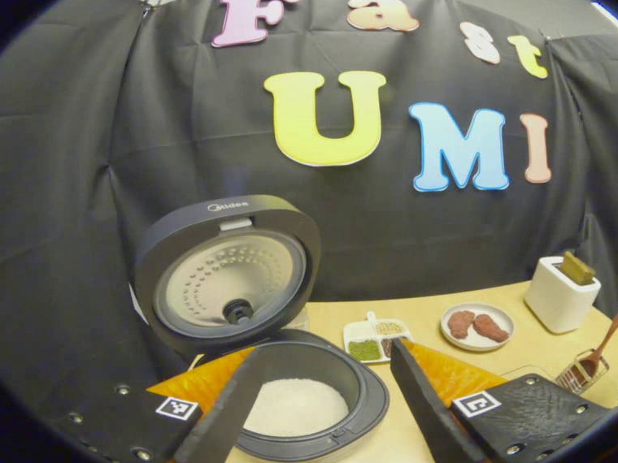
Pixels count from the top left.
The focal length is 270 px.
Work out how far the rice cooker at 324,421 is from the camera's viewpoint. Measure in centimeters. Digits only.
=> 31.3
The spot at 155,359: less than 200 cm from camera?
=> yep
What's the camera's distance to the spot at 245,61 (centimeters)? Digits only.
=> 65.9
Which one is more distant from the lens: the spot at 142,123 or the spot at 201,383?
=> spot at 142,123
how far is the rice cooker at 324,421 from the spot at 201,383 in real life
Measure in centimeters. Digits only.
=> 35.5
